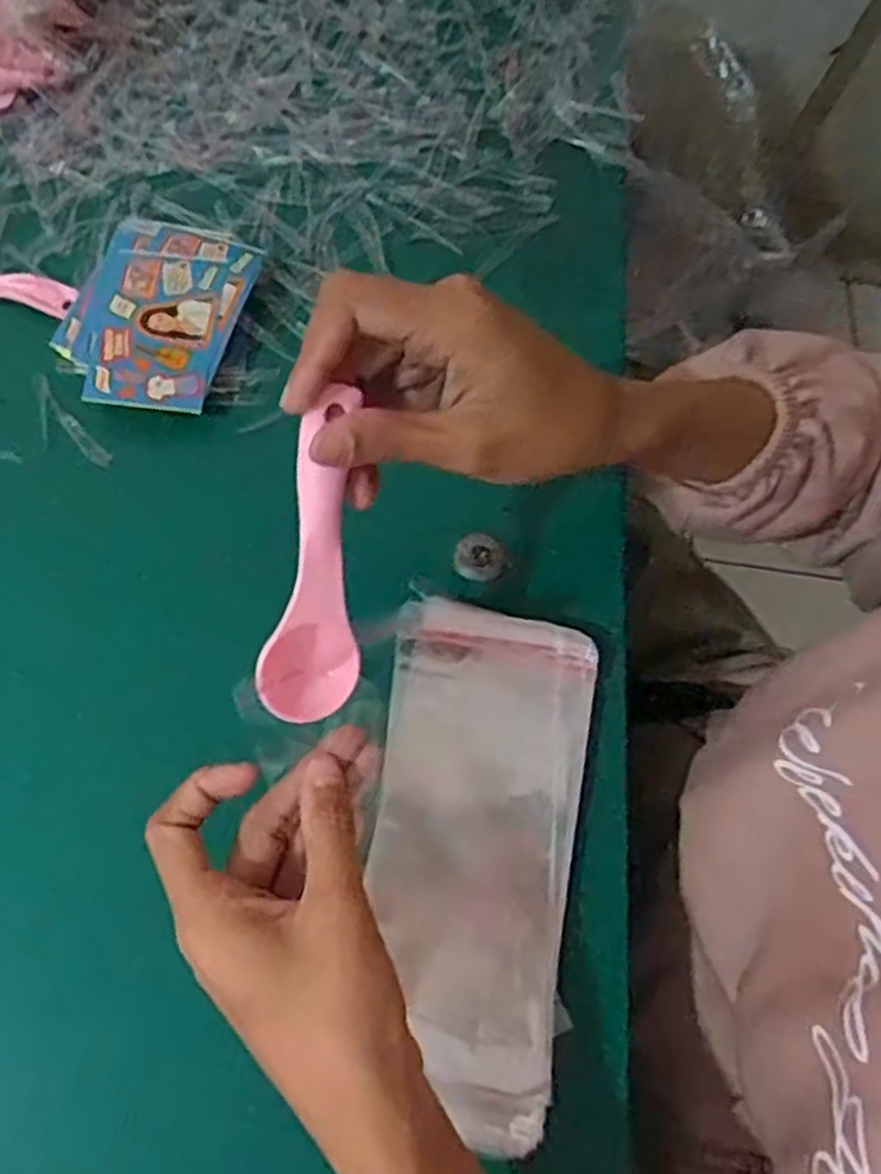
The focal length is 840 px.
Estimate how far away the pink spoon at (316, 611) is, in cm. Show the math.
Edge pixels: (320, 396), (320, 721)
Actual span across the view: about 10.8 cm
Span in the image = 721 - 396 = 325 px
Depth = focal length * actual span / span in the image = 840 * 10.8 / 325 = 27.9 cm
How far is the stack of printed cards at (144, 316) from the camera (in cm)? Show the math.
Edge pixels: (187, 227), (113, 406)
Actual span across the view: about 10.2 cm
Span in the image = sqrt((187 - 113)^2 + (406 - 227)^2) = 194 px
Depth = focal length * actual span / span in the image = 840 * 10.2 / 194 = 44.2 cm
